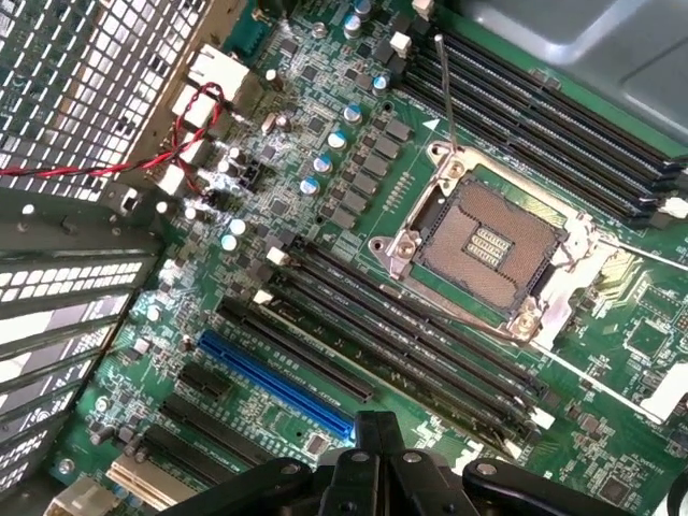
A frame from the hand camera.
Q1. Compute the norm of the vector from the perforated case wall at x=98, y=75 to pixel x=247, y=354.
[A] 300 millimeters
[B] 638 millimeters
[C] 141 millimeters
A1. C

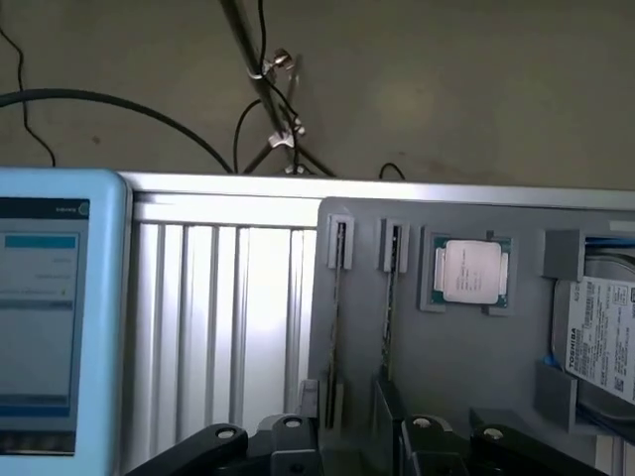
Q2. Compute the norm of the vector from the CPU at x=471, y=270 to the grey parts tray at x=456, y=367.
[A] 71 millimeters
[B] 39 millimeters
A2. A

